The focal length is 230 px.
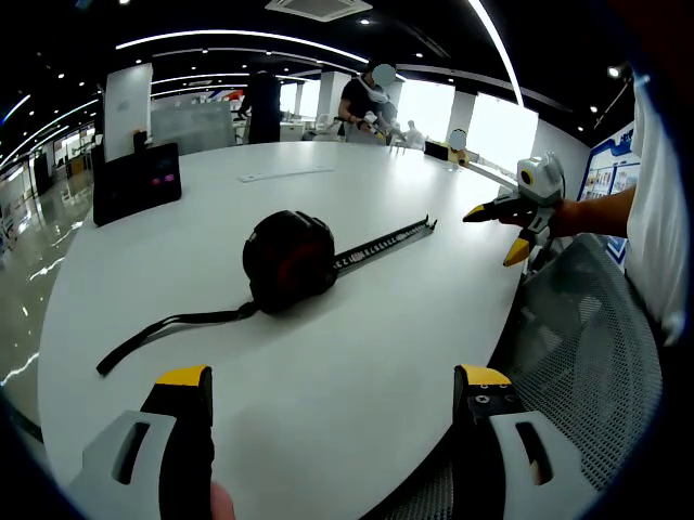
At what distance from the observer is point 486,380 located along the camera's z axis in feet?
0.263

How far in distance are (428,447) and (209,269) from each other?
28.8cm

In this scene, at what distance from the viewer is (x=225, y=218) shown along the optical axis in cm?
34.8

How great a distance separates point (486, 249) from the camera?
39.5 centimetres

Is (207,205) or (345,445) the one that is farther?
(207,205)

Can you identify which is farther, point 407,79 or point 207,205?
point 407,79

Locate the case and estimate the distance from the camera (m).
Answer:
(287, 257), 0.178 m

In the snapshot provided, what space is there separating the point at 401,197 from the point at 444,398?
0.489 meters

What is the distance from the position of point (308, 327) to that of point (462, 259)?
28.0 centimetres

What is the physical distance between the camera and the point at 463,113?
4021 mm

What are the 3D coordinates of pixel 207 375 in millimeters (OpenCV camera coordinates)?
(-66, 55, 89)

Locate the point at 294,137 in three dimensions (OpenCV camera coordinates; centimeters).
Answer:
(-69.7, -190.4, 301.5)

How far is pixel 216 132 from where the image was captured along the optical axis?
2.980 feet

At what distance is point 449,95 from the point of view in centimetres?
401.0

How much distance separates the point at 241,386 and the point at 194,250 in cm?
20.6

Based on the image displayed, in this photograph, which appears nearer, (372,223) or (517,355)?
(517,355)

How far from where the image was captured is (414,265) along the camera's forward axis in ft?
1.013

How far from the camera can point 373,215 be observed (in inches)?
17.01
